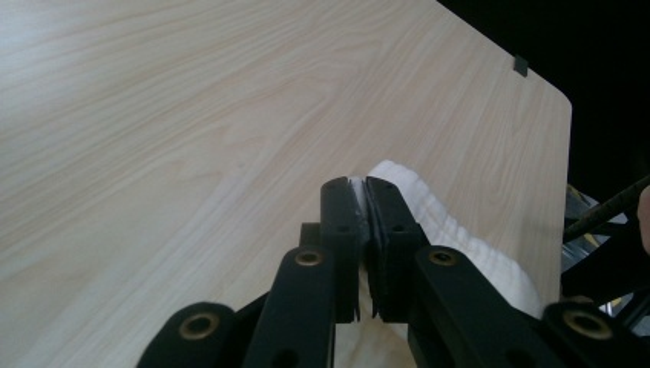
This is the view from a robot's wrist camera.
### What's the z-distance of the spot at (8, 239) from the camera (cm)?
It's 14.3 centimeters away.

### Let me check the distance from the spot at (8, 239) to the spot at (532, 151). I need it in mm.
Close to 405 millimeters.

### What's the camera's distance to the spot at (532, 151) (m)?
That's 0.339 meters.

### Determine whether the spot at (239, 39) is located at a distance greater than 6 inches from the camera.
Yes.

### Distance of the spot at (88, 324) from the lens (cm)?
Somewhere near 13.7 centimeters.

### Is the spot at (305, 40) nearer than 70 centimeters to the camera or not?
Yes.

